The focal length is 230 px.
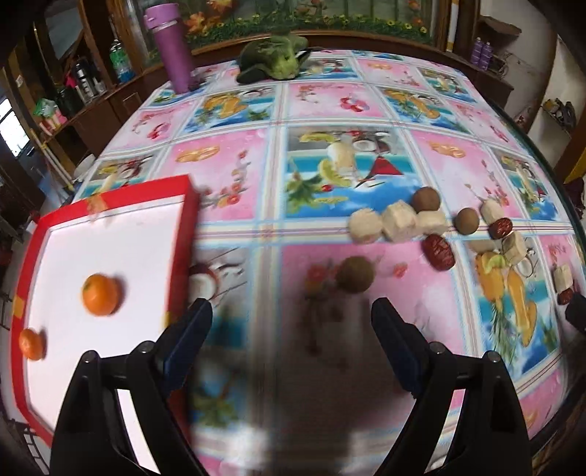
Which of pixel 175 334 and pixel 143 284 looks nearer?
pixel 175 334

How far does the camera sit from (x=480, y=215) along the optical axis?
5.94 inches

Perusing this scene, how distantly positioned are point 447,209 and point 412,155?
0.07 metres

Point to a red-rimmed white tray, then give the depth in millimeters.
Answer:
(183, 234), 142 millimeters

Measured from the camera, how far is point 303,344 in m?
0.12

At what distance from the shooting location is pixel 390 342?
3.22 inches

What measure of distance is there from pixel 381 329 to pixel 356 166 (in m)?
0.14

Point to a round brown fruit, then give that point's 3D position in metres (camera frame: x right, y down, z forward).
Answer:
(354, 274), at (0.036, 0.019, 0.123)

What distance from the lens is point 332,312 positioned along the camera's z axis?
0.13m

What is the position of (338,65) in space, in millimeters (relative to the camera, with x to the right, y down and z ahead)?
(95, -345, 336)

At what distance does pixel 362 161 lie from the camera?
18.8 cm

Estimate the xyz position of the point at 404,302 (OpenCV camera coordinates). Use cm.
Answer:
(7.1, 3.8, 12.4)

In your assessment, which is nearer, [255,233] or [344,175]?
[255,233]

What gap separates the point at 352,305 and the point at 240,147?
0.18 metres

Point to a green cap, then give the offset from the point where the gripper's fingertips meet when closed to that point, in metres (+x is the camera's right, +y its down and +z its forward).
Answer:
(277, 60), offset (-0.021, -0.318, 0.140)

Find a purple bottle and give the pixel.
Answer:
[172,48]

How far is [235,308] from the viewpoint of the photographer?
13.2cm

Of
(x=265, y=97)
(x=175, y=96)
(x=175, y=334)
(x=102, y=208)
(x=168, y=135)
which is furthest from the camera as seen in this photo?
(x=175, y=96)

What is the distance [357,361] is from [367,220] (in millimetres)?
88

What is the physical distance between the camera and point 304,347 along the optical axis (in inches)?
4.62

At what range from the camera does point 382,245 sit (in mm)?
146
